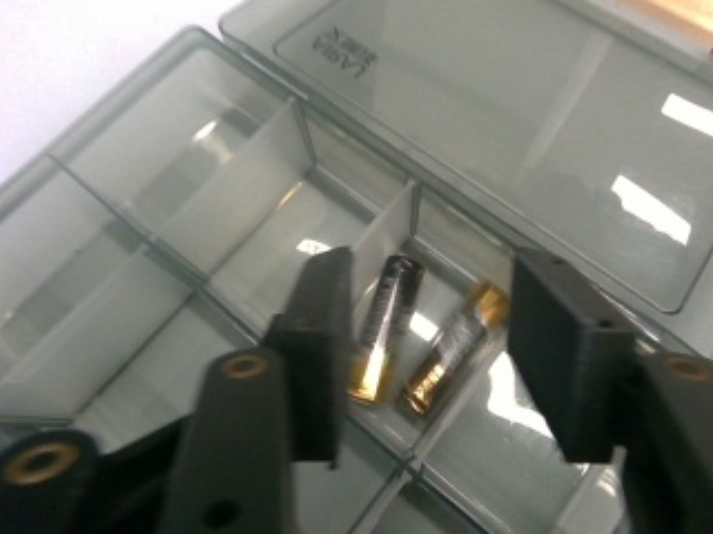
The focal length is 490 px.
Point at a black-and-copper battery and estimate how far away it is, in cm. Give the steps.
Position in the image: (402, 272)
Edges: (359, 401), (409, 258)
Span in pixels = √((409 − 359)² + (401 − 258)²) = 151 px
True span ≈ 4.9 cm
Depth = focal length × true span ÷ span in pixels = 490 × 4.9 ÷ 151 = 15.9 cm
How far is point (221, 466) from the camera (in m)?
0.05
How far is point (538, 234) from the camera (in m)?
0.17
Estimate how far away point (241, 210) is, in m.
0.17
